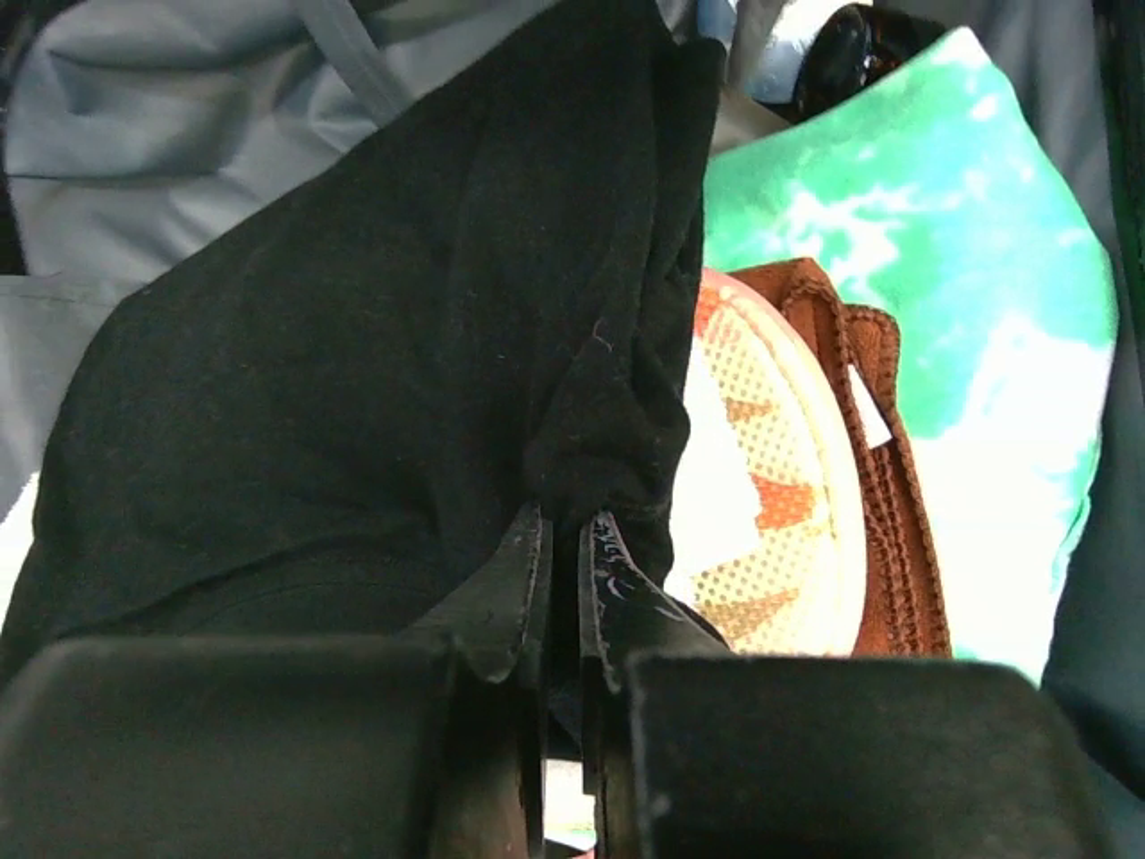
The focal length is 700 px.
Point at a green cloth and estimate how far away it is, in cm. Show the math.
Location: (920, 188)
Opposite edges: (824, 115), (1071, 549)
Size in the image = √((1071 − 824)² + (549 − 115)²) = 499 px
Actual size ≈ 14.9 cm
Distance = focal length × actual size ÷ size in the image = 700 × 14.9 ÷ 499 = 20.9 cm
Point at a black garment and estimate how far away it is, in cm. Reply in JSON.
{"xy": [308, 428], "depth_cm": 20.2}
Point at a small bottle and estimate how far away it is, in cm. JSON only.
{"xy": [865, 43], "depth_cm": 22.4}
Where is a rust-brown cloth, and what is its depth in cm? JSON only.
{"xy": [904, 616], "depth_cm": 20.4}
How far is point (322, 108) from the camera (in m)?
0.318
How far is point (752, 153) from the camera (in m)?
0.226
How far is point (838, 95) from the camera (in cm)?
23.4
